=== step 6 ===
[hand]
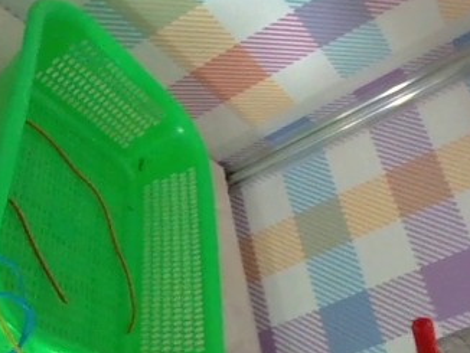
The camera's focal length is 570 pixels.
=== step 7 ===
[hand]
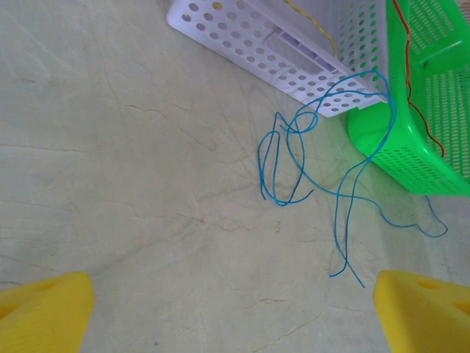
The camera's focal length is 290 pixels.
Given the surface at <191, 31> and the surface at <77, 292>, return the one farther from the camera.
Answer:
surface at <191, 31>
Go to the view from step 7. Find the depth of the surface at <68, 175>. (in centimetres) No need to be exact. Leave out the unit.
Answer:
20
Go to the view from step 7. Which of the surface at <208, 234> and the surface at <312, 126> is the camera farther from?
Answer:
surface at <312, 126>
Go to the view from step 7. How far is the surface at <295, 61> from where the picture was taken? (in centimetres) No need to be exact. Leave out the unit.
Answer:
29
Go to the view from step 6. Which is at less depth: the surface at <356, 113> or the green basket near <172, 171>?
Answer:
green basket near <172, 171>
